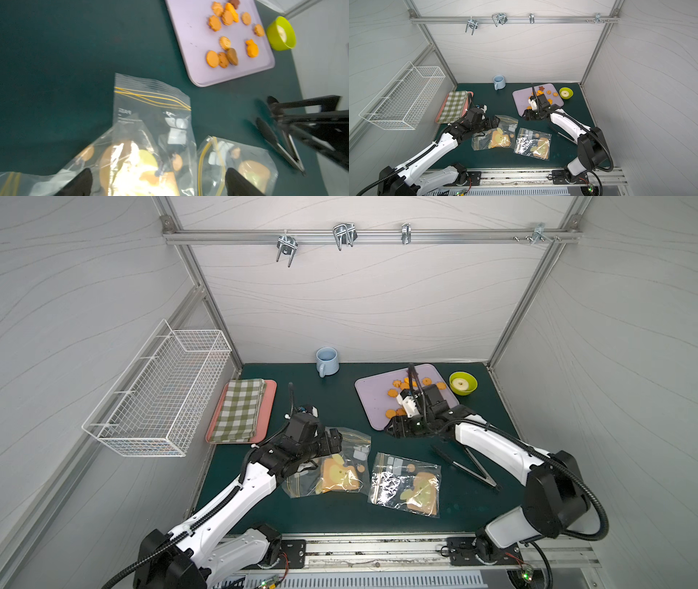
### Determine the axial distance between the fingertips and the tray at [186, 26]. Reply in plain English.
Depth-wise, along the approach, the tray at [186, 26] lies in front of the fingers by 0.325 m.

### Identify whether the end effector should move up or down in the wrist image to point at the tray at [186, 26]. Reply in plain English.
To face the tray at [186, 26] head-on, the arm should shift in its camera frame up.

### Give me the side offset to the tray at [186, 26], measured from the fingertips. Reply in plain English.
To line the gripper up with the tray at [186, 26], it needs to move 0.072 m to the right.

